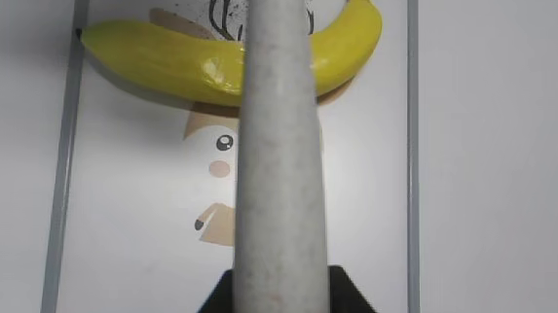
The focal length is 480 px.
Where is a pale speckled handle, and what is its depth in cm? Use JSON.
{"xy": [279, 220], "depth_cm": 8.9}
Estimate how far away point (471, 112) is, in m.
0.329
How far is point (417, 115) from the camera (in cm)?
32.3
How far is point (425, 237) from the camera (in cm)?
31.6
